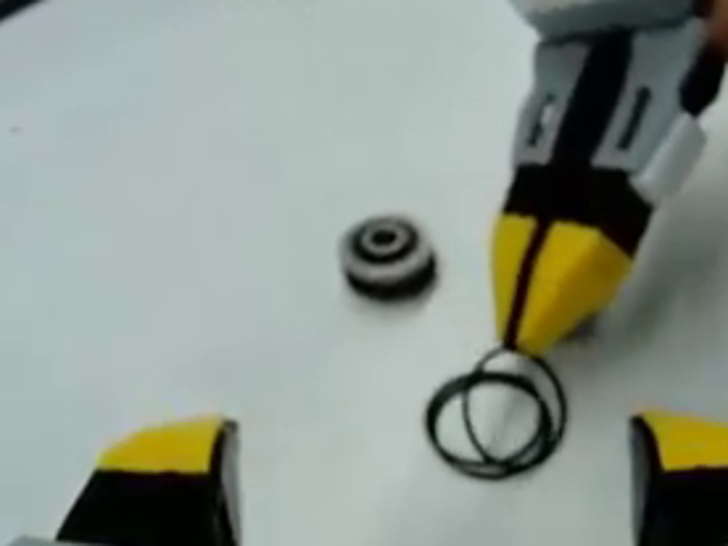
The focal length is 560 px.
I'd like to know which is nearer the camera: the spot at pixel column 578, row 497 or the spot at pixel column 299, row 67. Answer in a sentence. The closer one is the spot at pixel column 578, row 497.
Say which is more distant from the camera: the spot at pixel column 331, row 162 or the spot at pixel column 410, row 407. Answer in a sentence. The more distant is the spot at pixel column 331, row 162.
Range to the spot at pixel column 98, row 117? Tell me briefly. Around 43.7 centimetres.
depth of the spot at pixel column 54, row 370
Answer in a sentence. I'd say 24.0 centimetres.
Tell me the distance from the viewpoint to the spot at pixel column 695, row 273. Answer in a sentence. The depth is 22.9 centimetres.
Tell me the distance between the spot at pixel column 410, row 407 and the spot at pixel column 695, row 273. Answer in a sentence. I'd say 14.5 centimetres.
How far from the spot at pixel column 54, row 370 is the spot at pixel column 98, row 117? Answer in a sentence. The distance is about 27.8 centimetres.
